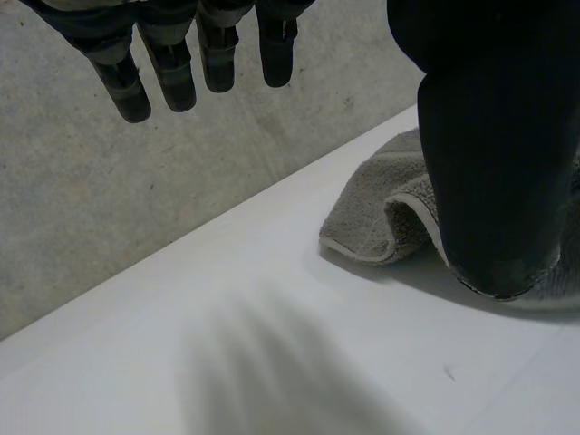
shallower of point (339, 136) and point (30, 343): Point (30, 343)
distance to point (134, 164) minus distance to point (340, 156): -3.6 inches
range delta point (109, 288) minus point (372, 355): 12.9 inches
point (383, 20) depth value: 29.0 inches
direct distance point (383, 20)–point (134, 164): 22.7 inches
